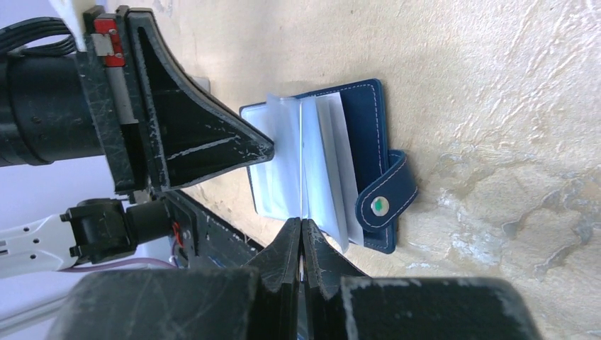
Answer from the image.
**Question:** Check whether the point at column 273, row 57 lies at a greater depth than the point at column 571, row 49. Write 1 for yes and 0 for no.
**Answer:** 1

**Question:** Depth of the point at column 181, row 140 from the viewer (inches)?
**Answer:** Around 8in

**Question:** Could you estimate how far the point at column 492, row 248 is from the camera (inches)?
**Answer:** Around 6in

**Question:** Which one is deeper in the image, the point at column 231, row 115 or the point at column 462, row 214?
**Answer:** The point at column 231, row 115

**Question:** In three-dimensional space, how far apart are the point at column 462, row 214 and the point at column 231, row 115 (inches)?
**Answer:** Around 6in

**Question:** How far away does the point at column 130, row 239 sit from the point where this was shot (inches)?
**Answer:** Around 18in

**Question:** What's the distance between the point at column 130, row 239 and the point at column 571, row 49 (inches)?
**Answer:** Around 20in

